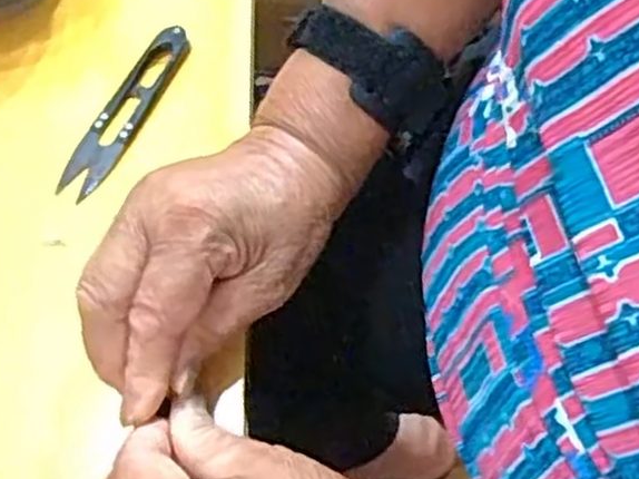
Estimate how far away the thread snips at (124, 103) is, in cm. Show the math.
Opposite edges: (176, 26), (60, 193)
Real span ≈ 10.1 cm
Span in the image = √((176 − 60)² + (193 − 26)²) = 203 px
Focal length ≈ 850 px
Distance = focal length × real span / span in the image = 850 × 10.1 / 203 = 42.3 cm
